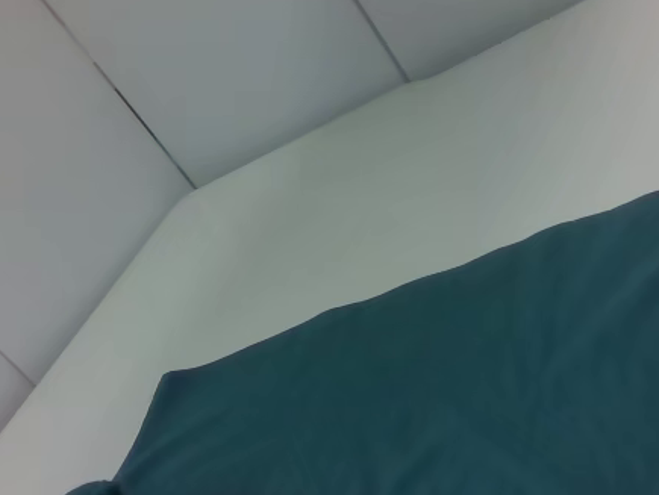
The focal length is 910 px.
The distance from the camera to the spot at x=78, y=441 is 32.2 in.
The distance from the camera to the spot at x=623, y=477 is 15.7 in.
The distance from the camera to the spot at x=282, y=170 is 42.4 in.
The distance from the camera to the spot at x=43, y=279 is 42.3 in.
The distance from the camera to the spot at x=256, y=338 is 29.7 in.
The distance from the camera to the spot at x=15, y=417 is 38.4 in.
